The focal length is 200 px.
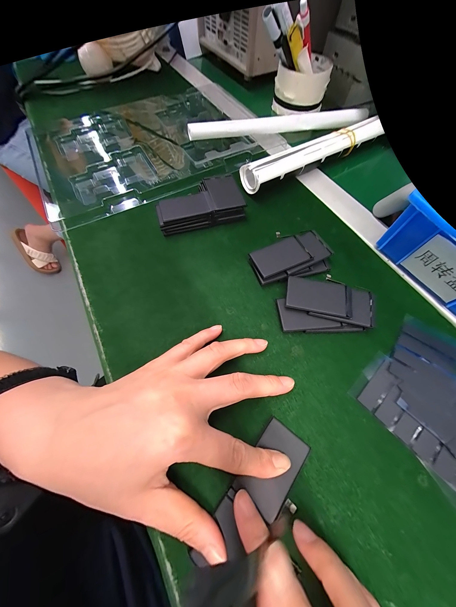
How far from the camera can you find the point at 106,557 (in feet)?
0.66

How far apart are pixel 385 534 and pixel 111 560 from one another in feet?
0.84

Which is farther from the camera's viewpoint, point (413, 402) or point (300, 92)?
point (300, 92)

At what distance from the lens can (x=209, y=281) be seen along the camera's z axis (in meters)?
0.22

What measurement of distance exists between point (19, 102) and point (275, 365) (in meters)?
0.60

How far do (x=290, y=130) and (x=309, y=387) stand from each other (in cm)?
37.2

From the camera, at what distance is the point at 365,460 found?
0.485 feet

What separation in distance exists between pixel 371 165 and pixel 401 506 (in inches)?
29.17

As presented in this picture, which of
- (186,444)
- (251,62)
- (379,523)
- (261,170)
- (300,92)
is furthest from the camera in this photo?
(251,62)

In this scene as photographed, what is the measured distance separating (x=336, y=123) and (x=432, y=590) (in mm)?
516

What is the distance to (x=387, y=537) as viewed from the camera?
13.1 cm

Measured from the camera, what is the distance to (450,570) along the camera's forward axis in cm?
12.5

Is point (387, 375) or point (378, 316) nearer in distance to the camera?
point (387, 375)

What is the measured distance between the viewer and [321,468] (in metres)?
0.14

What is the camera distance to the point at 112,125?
0.35 m

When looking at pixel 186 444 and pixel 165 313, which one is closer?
pixel 186 444

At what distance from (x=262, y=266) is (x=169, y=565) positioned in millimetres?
224

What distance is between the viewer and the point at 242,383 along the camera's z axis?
140 millimetres

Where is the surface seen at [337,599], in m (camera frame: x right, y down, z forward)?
(0.051, 0.139, 0.095)

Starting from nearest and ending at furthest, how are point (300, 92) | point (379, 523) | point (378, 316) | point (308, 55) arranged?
point (379, 523), point (378, 316), point (308, 55), point (300, 92)

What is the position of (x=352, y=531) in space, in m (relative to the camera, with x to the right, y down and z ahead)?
(0.081, 0.148, 0.132)

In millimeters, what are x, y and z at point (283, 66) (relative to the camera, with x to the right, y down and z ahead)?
(87, -373, 318)

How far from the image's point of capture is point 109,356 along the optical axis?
17.7 cm
